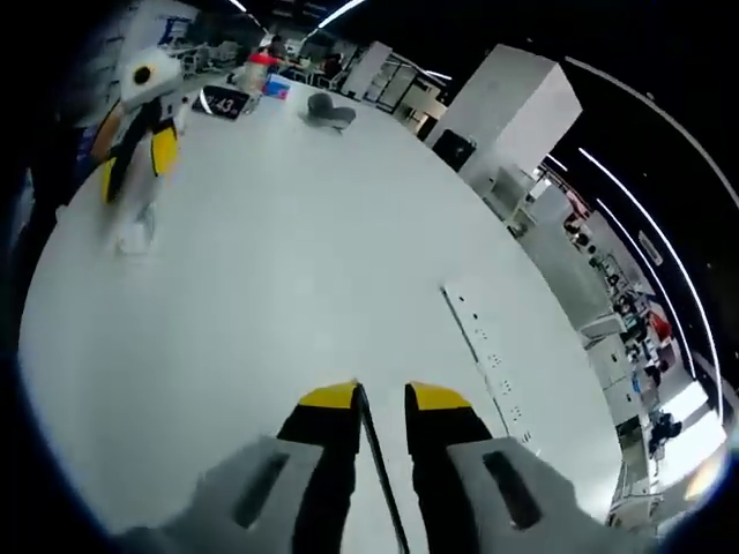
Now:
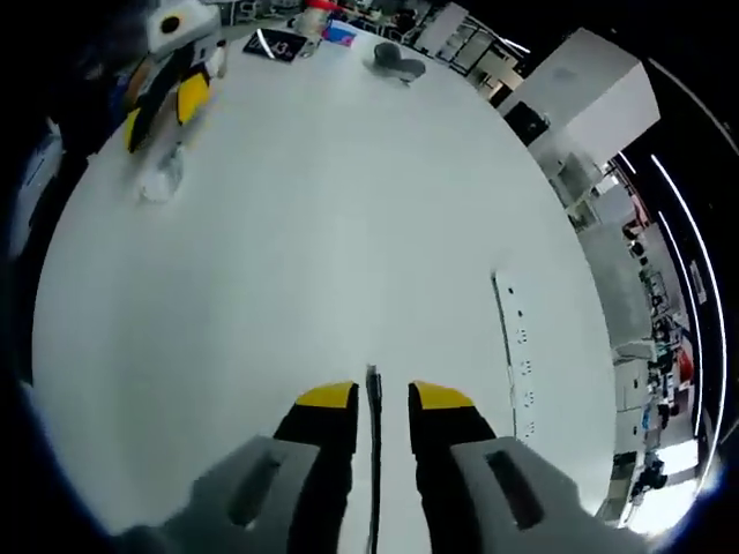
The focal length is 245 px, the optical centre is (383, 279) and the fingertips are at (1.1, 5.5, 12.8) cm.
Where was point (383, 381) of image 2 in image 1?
[365, 390]
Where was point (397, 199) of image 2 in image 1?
[346, 235]
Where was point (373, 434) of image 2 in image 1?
[370, 438]
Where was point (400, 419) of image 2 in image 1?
[395, 421]
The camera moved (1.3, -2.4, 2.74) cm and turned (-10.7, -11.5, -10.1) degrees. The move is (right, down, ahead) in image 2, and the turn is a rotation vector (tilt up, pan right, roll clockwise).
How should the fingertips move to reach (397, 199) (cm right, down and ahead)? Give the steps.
Same point in image 1: (346, 235)
Lens distortion: too large to triangulate
Estimated depth ~ 27.9 cm
Right of the camera ~ 1.7 cm
Down from the camera ~ -9.6 cm
Offset = (right, down, depth) - fingertips = (1.7, -9.6, 27.9) - (1.1, 5.5, 12.8) = (0.6, -15.1, 15.1) cm
Is that point where the fingertips would close? no
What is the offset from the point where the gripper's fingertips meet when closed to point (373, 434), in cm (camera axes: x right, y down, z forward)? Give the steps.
Same point in image 1: (370, 438)
Lens distortion: large, but it mostly cancels out here
With the camera's turn undone = (370, 438) rotated by (10.7, 11.5, 10.1) degrees = (397, 379)
Parallax in y = 379 - 434 = -55 px
Pixels from centre = 379 - 279 = 100 px
Depth = (focal length * move down - pixels from centre * move ahead) / parallax = (245 * (-2.4) - 100 * 2.74) / (-55) = (-588 - 274) / (-55) = -862 / (-55) = 15.7 cm
Right of the camera ~ -0.7 cm
Down from the camera ~ 11.7 cm
Offset = (right, down, depth) - fingertips = (-0.7, 11.7, 15.7) - (1.1, 5.5, 12.8) = (-1.8, 6.2, 2.9) cm
Is that point where the fingertips would close? no
